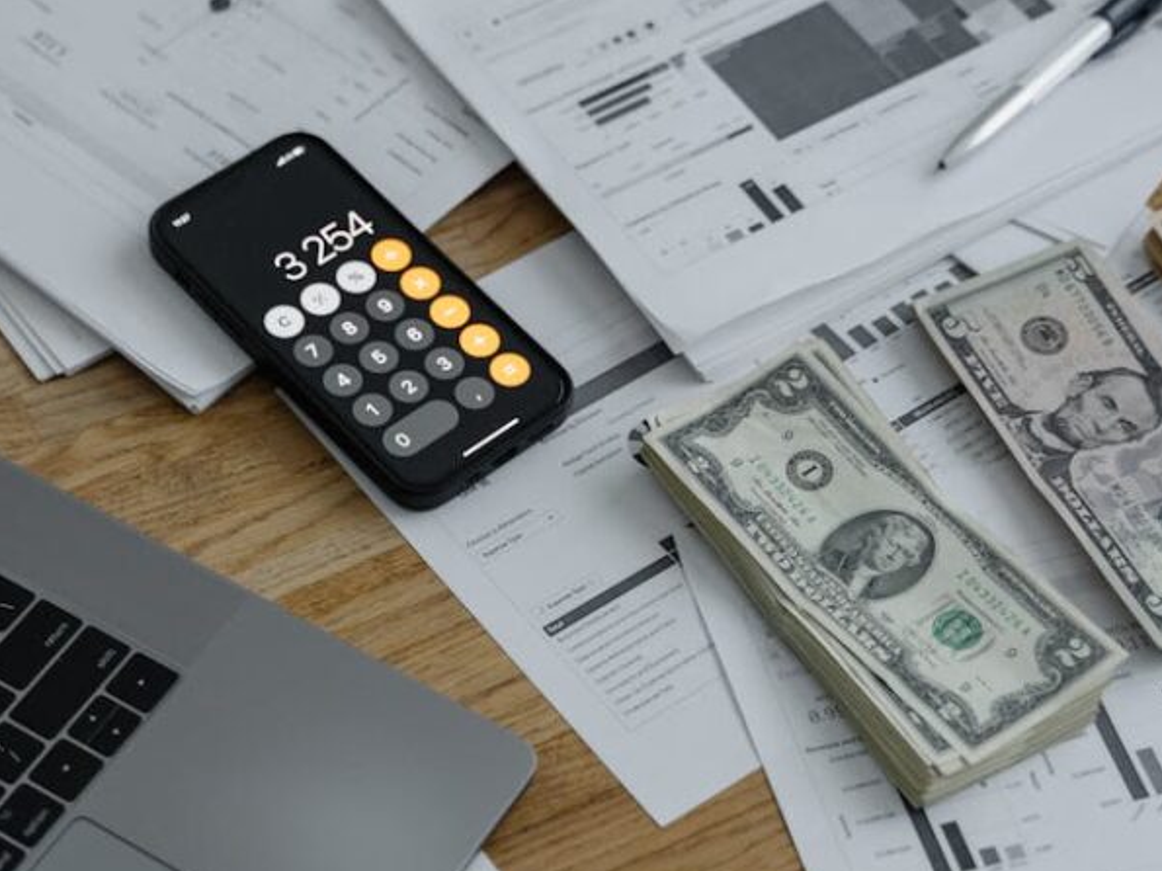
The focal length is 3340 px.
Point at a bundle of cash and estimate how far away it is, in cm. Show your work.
Position in the image: (881, 577)
Edge pixels: (707, 405), (1045, 743)
Size in the image = sqrt((1045 - 707)^2 + (743 - 405)^2) = 478 px
True size ≈ 14.1 cm
Depth = focal length * true size / size in the image = 3340 * 14.1 / 478 = 98.5 cm
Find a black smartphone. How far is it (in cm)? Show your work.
Position in the image: (360, 321)
Edge pixels: (196, 184), (516, 452)
Size in the image = sqrt((516 - 196)^2 + (452 - 184)^2) = 417 px
True size ≈ 12.9 cm
Depth = focal length * true size / size in the image = 3340 * 12.9 / 417 = 103.3 cm
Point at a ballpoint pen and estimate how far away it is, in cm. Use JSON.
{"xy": [1071, 53], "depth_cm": 109.2}
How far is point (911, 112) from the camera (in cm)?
109.4
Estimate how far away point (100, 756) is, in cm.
95.0
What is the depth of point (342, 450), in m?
1.029
